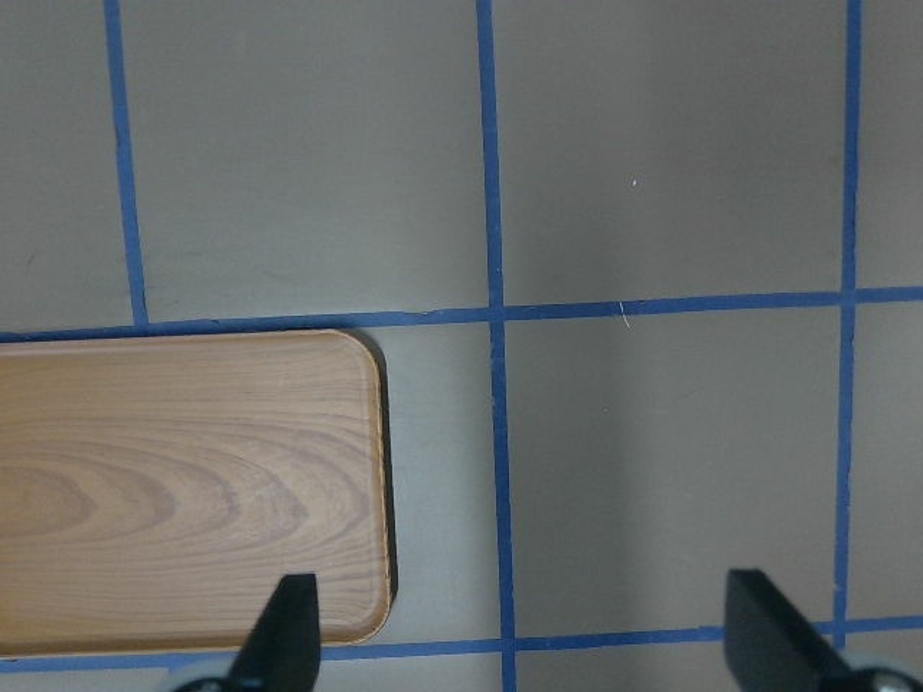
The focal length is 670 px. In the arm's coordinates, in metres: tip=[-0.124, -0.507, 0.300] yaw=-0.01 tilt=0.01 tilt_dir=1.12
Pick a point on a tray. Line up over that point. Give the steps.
Tray: at (180, 472)
Going straight down, the gripper lands at: (482, 388)
Offset right in the image ≈ -0.210 m
Offset up in the image ≈ -0.057 m
Image right, in the arm's axes = (cos(yaw), sin(yaw)) = (cos(-0.01), sin(-0.01)) = (1.000, -0.010)
Image up, in the arm's axes = (-sin(yaw), cos(yaw)) = (0.010, 1.000)
Move = offset right * image right + offset up * image up = -0.210 * (1.000, -0.010) + (-0.057) * (0.010, 1.000) = (-0.211, -0.055) m
Target = tip + move = (-0.124, -0.507) + (-0.211, -0.055) = (-0.335, -0.562) m
Distance to move = sqrt((-0.211)^2 + (-0.055)^2) = 0.218 m
Lined up to begin with (within 0.02 m)? 0.218 >= 0.02, so no
